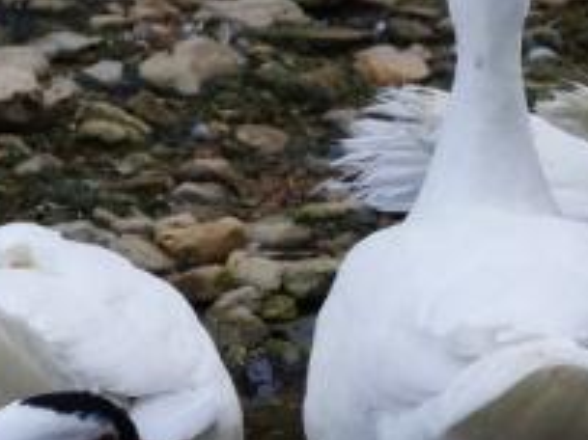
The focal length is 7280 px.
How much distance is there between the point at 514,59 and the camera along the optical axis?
12.6 meters

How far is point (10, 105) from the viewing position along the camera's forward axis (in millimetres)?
15938

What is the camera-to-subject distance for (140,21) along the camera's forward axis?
17.6 meters

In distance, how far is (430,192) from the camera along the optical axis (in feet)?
40.9

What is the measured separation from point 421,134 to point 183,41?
135 inches

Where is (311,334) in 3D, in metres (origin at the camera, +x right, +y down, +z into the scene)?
(0.03, 0.23, 14.58)

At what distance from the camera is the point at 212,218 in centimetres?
1561

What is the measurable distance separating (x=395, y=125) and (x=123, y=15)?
3.76 m

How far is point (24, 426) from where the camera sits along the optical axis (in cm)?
1006

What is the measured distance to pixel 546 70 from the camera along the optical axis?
56.8 feet

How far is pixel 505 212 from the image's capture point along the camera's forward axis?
1223 cm

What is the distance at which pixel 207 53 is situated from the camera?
17.0 meters

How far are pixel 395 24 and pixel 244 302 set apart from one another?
3.17 metres

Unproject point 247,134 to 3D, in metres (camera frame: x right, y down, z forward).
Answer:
(-0.10, -0.19, 16.47)

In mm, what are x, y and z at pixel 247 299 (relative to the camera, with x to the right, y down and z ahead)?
(-94, 161, 14774)

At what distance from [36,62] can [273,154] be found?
0.59 meters
